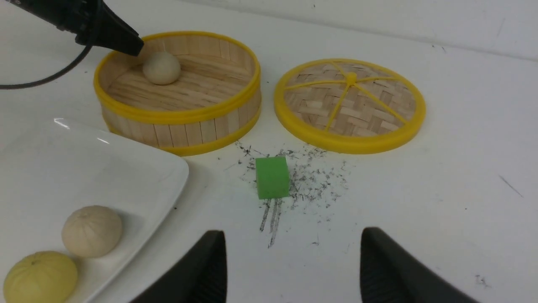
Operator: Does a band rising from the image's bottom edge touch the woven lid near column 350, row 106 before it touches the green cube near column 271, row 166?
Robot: No
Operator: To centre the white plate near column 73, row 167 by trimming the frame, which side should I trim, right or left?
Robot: Right
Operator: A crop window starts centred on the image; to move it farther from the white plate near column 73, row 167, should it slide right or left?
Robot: Right
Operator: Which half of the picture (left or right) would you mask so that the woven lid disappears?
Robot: Right
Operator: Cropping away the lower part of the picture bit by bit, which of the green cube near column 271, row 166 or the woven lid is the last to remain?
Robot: The woven lid
